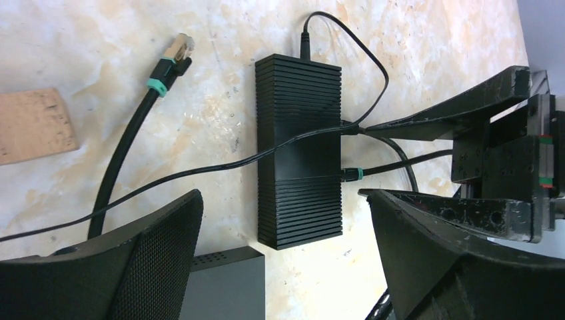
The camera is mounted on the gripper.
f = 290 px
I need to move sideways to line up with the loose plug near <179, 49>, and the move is 0.07 meters to the left.
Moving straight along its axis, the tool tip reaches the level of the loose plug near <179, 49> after 0.09 meters.
